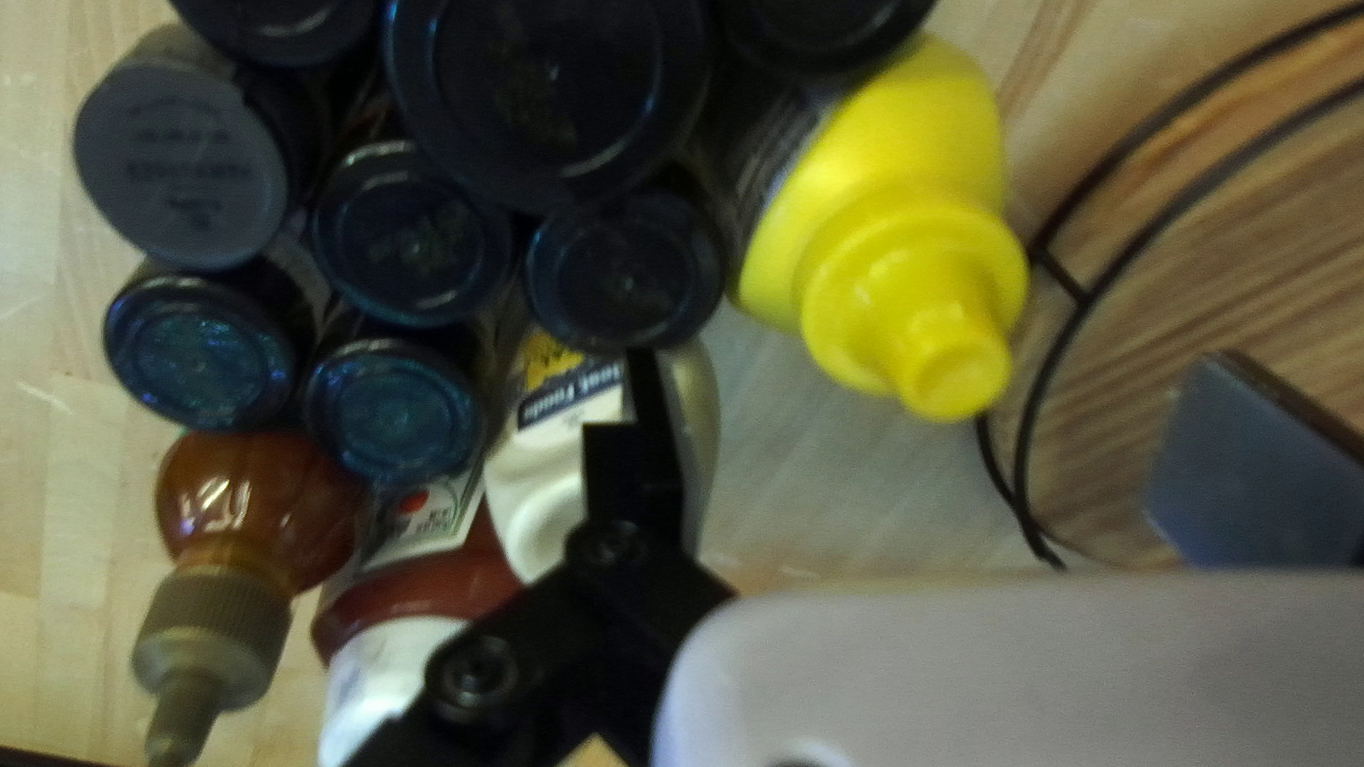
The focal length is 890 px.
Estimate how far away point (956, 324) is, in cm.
14.4
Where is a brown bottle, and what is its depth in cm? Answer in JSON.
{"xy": [262, 504], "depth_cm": 21.7}
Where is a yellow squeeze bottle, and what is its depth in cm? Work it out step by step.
Location: (861, 173)
Edges: (738, 272), (999, 213)
Apparent span = √((999 − 738)² + (272 − 213)²) = 268 px
Real span ≈ 5.0 cm
Distance = focal length × real span ÷ apparent span = 890 × 5.0 ÷ 268 = 16.6 cm
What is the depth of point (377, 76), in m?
0.183
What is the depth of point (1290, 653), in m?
0.079
